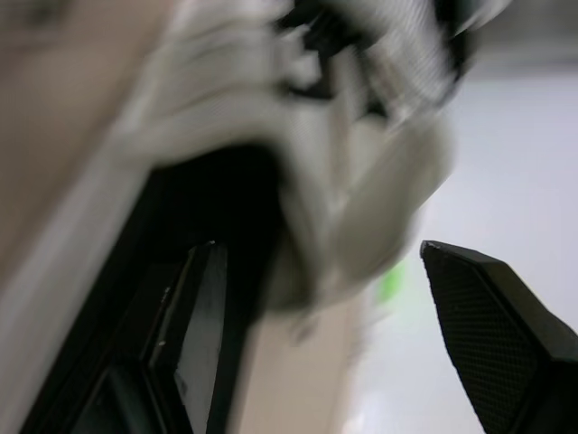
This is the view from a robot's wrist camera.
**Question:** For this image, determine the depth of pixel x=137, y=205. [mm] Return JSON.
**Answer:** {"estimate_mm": 100}

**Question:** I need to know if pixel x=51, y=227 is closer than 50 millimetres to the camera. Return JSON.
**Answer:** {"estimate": false}

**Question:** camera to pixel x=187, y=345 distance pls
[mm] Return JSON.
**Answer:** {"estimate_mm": 61}

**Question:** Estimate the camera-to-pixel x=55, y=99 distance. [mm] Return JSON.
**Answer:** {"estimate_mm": 81}

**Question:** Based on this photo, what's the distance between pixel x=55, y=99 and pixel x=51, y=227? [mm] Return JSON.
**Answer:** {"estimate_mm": 30}

